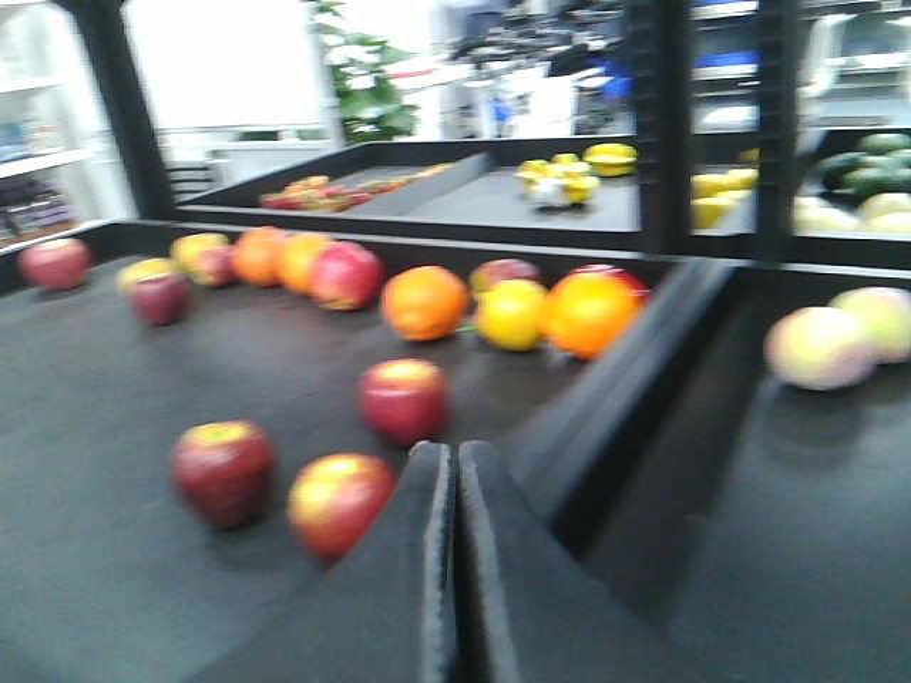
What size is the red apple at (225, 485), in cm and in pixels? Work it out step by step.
Physical size ≈ 8.2 cm
Endpoints: (219, 423), (230, 526)
Size in the image = √((230 - 219)² + (526 - 423)²) = 104 px
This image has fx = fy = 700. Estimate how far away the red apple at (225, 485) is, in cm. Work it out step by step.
Distance from the camera = focal length × physical size / size in the image = 700 × 8.2 / 104 = 55.2 cm
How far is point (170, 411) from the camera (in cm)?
78.3
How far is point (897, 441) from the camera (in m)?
0.584
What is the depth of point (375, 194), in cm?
163.3
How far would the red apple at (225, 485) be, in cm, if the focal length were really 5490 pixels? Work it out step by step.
Distance from the camera = focal length × physical size / size in the image = 5490 × 8.2 / 104 = 432.9 cm
